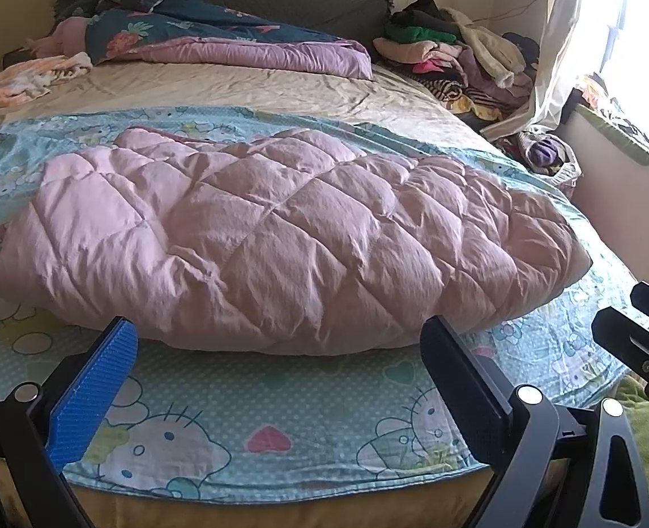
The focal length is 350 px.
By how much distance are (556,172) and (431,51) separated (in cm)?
91.0

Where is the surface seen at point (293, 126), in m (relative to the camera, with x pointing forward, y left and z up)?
(0.699, 0.063, 0.291)

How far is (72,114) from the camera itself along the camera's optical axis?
575mm

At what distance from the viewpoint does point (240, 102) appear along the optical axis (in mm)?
782

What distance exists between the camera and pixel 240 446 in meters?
0.219

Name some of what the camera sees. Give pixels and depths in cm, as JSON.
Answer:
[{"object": "small orange-white cloth", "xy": [22, 80], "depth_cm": 65.4}, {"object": "pink quilted puffy garment", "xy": [277, 239], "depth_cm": 23.3}, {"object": "dark floral duvet", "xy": [209, 34], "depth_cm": 109.5}, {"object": "light blue cartoon-print sheet", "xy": [221, 431], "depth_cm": 22.2}]

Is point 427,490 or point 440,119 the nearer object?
point 427,490

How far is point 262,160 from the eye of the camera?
0.962 ft

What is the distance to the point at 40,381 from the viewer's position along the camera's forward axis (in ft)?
0.628

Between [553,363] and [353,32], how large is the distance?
212.5cm

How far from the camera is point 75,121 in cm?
54.1

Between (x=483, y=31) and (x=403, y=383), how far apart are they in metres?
2.193

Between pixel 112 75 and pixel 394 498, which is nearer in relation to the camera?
pixel 394 498

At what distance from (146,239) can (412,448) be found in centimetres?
25.4

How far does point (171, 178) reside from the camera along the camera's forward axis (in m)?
0.270

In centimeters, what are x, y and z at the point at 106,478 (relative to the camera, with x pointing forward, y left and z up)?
(17.1, 14.0, -15.4)

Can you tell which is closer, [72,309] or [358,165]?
[72,309]

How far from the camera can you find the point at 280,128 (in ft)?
2.214
